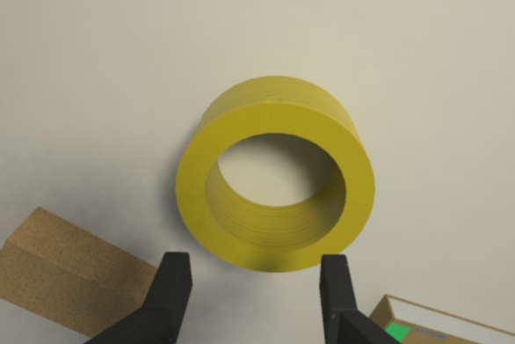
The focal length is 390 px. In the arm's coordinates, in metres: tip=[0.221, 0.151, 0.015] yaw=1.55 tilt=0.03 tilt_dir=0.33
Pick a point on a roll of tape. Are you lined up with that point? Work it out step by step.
Roll of tape: at (275, 226)
Where the gripper would land: (264, 154)
Gap right in the picture ≈ 0.007 m
Gap up in the picture ≈ -0.040 m
Picture right, in the arm's axes = (cos(yaw), sin(yaw)) = (cos(1.55), sin(1.55)) = (0.021, 1.000)
Picture up, in the arm's axes = (-sin(yaw), cos(yaw)) = (-1.000, 0.021)
Move = gap right × picture right + gap up × picture up = 0.007 × (0.021, 1.000) + (-0.040) × (-1.000, 0.021) = (0.040, 0.006) m
Target = tip + move = (0.221, 0.151) + (0.040, 0.006) = (0.261, 0.157) m
Length of the move = √(0.040² + 0.006²) = 0.040 m
Lined up (within 0.02 m)? 0.040 ≥ 0.02, so no
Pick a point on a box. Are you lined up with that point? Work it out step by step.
Box: at (71, 274)
Where the gripper would land: (264, 154)
Gap right in the picture ≈ -0.124 m
Gap up in the picture ≈ -0.069 m
Picture right, in the arm's axes = (cos(yaw), sin(yaw)) = (cos(1.55), sin(1.55)) = (0.021, 1.000)
Picture up, in the arm's axes = (-sin(yaw), cos(yaw)) = (-1.000, 0.021)
Move = gap right × picture right + gap up × picture up = -0.124 × (0.021, 1.000) + (-0.069) × (-1.000, 0.021) = (0.066, -0.125) m
Target = tip + move = (0.221, 0.151) + (0.066, -0.125) = (0.287, 0.026) m
Length of the move = √(0.066² + (-0.125)²) = 0.141 m
Lined up (within 0.02 m)? 0.141 ≥ 0.02, so no
